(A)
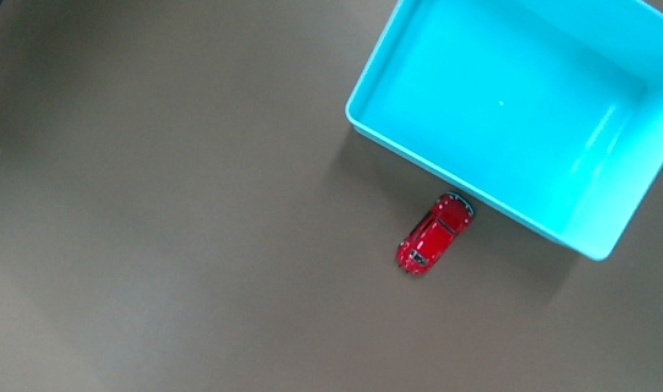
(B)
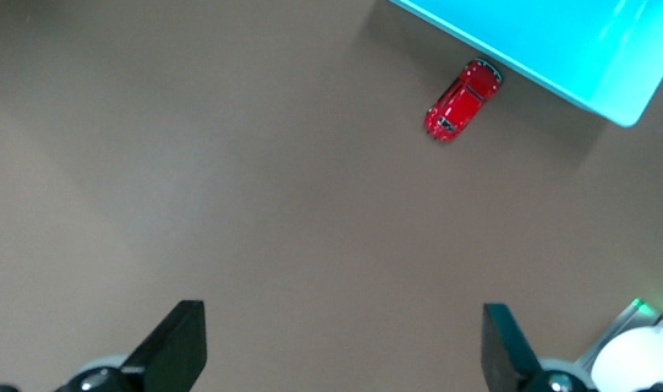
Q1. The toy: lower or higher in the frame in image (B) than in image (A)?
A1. higher

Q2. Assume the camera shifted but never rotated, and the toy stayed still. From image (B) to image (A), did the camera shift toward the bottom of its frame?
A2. no

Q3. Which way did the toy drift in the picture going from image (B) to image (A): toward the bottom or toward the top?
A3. toward the bottom

